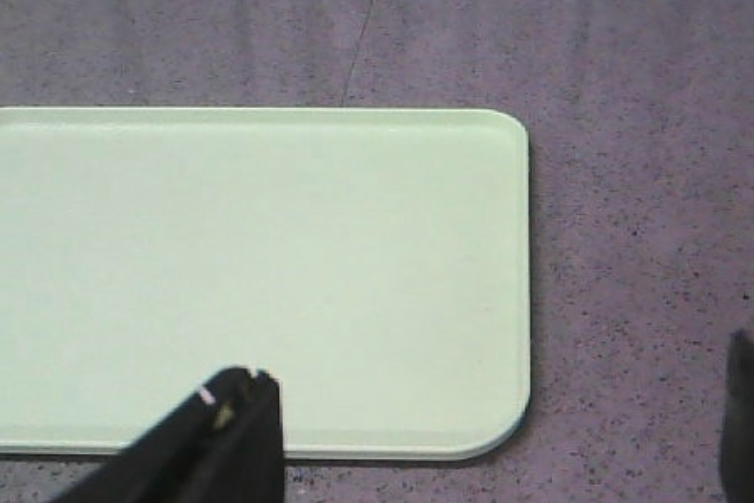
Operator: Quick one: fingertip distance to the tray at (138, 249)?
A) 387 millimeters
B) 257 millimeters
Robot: A
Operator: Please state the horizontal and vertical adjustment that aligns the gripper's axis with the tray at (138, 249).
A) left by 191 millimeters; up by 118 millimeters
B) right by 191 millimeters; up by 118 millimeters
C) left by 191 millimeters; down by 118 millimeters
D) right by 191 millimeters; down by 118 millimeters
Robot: C
